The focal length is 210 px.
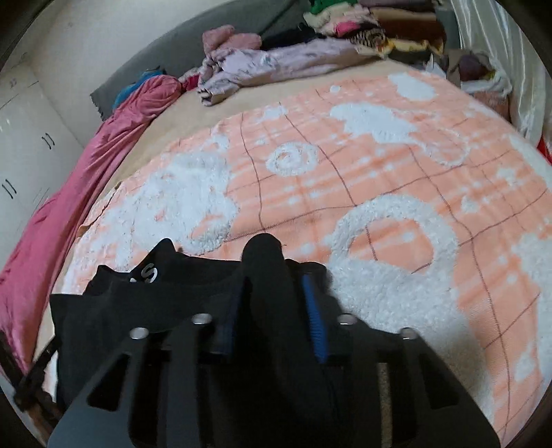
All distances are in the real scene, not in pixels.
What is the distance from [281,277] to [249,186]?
0.447ft

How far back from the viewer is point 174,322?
0.137 metres

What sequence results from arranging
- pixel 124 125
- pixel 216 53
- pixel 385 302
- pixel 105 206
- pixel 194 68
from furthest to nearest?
1. pixel 194 68
2. pixel 124 125
3. pixel 216 53
4. pixel 105 206
5. pixel 385 302

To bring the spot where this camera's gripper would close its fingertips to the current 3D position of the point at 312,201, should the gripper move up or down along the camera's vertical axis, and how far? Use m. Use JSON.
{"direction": "up", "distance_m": 0.059}

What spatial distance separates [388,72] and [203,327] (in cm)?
56.9

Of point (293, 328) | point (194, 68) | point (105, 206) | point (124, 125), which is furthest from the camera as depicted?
point (194, 68)

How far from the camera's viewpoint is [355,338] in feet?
0.217

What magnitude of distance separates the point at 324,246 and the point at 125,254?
26.9 centimetres

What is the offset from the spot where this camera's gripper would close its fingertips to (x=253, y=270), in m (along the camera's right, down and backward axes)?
(-0.014, -0.010, 0.003)

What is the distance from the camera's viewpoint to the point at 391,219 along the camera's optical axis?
0.145 meters

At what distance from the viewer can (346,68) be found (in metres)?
0.426

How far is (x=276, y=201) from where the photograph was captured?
0.657 feet

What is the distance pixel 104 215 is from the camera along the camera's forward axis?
38.2 centimetres

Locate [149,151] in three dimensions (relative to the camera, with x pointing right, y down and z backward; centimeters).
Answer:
(-38.5, -23.2, -54.0)

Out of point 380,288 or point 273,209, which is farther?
point 273,209

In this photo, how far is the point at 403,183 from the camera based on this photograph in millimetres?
159

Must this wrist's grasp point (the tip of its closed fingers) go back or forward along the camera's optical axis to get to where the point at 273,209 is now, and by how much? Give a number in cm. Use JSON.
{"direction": "forward", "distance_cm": 6.6}

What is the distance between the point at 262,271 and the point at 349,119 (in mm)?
243

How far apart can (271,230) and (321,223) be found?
0.042m

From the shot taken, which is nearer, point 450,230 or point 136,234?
point 450,230

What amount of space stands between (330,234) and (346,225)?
15 millimetres

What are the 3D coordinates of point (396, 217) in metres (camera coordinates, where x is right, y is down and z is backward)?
(0.094, -0.007, -0.144)

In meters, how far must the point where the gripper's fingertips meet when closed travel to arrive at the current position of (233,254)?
0.062

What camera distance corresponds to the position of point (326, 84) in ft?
1.222

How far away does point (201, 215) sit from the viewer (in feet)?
0.749

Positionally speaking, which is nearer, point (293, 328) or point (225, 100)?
point (293, 328)

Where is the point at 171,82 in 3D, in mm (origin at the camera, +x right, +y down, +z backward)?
(-700, -983, -1069)
